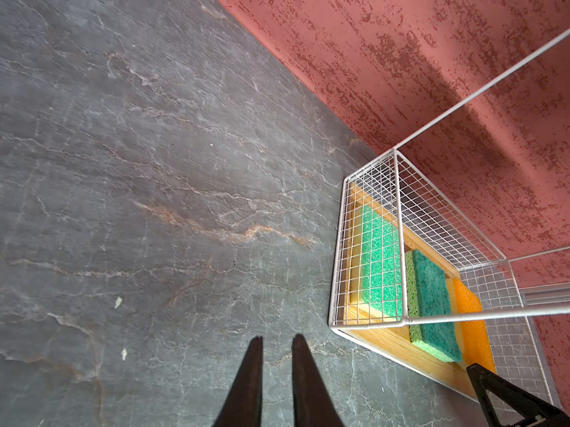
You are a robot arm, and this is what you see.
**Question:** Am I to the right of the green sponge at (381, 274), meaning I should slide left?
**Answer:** No

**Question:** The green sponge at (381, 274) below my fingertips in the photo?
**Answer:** No

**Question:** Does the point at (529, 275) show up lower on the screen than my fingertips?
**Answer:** No

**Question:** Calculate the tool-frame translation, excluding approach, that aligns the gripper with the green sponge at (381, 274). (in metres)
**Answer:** Right: 0.116 m, down: 0.089 m

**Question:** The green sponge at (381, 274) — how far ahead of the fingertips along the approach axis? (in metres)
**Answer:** 0.145 m

